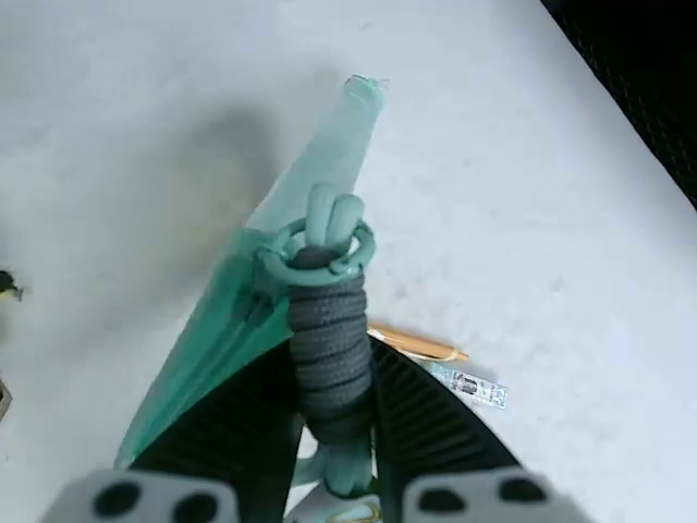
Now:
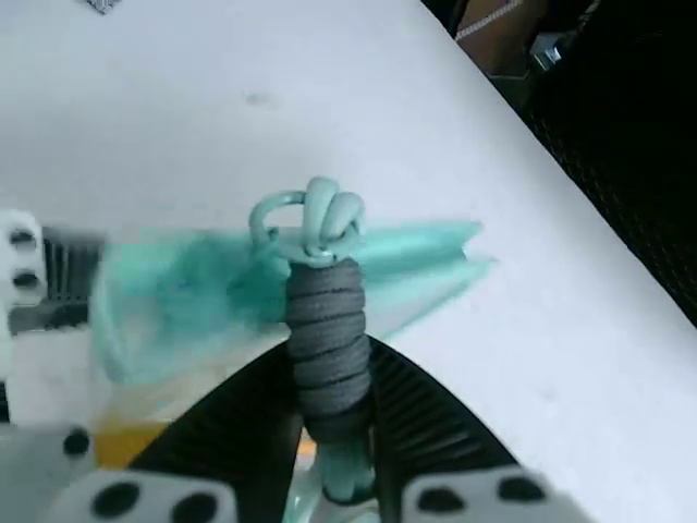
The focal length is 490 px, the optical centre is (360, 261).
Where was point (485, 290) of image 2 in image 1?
[504, 190]
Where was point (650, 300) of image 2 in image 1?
[668, 204]
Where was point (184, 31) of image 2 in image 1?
out of view
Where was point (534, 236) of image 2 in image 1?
[557, 138]
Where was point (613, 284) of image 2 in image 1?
[633, 188]
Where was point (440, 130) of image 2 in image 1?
[467, 25]
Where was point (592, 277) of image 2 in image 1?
[612, 180]
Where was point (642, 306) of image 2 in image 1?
[659, 210]
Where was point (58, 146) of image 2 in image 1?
[87, 37]
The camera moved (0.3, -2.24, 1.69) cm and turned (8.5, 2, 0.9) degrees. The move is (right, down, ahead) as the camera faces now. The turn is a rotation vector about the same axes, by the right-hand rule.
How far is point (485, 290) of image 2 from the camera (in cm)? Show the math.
Match in image 1: (504, 190)
Lens distortion: small
With the camera's turn undone = (504, 190) rotated by (-8.5, -2, -0.9) degrees = (484, 261)
Parallax in y = 261 − 290 = -29 px
Pixels from centre = 261 − 261 = 0 px
Depth = (focal length × move down − pixels from centre × move ahead) / parallax = (490 × (-2.24) − 0 × 1.69) / (-29) = (-1097.6 − 0) / (-29) = -1097.6 / (-29) = 37.8 cm
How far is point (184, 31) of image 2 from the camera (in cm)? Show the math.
Match in image 1: out of view, so can't triangulate
Estimated depth ≈ 39.7 cm
